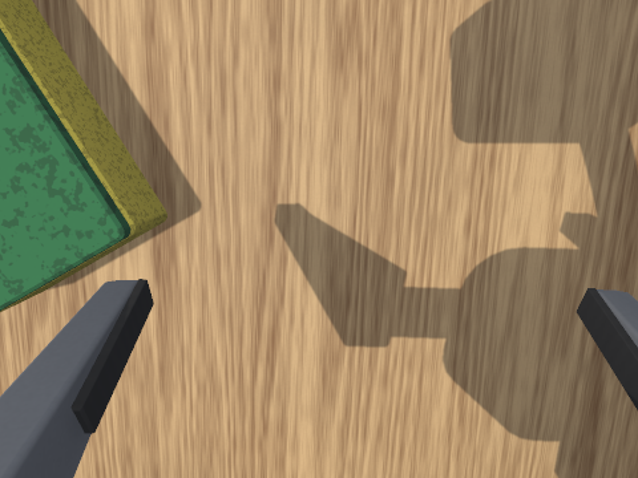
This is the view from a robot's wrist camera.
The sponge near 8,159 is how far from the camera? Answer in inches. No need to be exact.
About 5 in
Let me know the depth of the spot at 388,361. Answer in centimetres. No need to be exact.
About 17 cm
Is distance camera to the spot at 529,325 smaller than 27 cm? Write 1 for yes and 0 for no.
1
